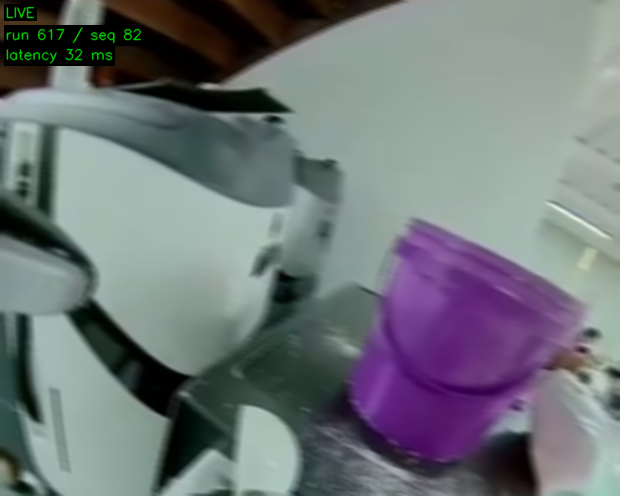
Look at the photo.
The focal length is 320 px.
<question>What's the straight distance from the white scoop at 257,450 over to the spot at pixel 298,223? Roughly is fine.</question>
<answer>102 cm</answer>
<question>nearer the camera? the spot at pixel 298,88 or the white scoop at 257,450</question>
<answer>the white scoop at 257,450</answer>
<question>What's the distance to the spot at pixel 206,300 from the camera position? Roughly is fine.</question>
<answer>46 cm</answer>
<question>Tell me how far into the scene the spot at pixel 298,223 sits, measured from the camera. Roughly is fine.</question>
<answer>112 cm</answer>
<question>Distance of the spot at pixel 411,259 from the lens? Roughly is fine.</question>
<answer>25 cm</answer>
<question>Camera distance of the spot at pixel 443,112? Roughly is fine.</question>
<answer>143 cm</answer>
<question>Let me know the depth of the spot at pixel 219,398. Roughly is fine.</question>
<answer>21 cm</answer>
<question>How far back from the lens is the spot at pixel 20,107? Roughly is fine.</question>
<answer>39 cm</answer>
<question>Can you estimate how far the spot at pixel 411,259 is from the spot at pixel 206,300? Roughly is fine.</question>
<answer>32 cm</answer>
